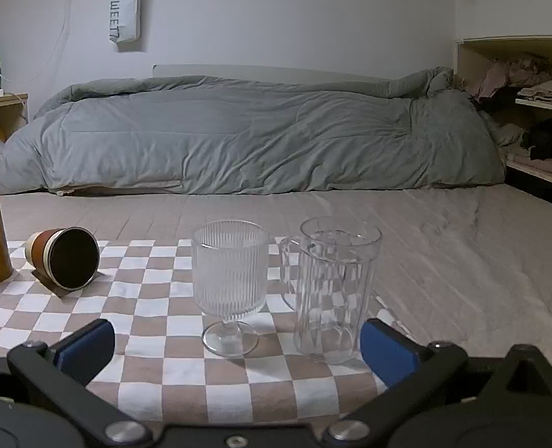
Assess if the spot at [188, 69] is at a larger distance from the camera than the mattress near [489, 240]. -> yes
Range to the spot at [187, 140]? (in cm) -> The spot at [187, 140] sits about 115.0 centimeters away.
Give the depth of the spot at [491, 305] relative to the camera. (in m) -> Looks like 0.584 meters.
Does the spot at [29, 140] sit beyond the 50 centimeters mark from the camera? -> yes
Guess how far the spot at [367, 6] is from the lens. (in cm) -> I'd say 143.1 centimeters.
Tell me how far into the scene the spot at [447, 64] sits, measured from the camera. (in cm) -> About 157.8 centimeters.
